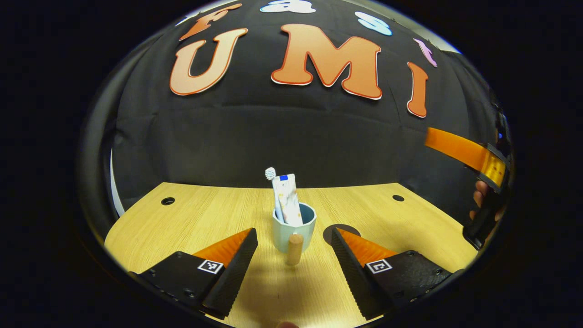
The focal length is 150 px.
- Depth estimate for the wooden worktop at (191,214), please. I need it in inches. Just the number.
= 13.1
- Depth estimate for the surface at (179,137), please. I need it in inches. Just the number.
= 15.5
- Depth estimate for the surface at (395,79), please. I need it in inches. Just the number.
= 14.2
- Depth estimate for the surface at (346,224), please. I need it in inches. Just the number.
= 13.9
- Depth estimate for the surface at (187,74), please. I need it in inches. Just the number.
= 11.6
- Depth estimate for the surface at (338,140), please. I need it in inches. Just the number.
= 18.6
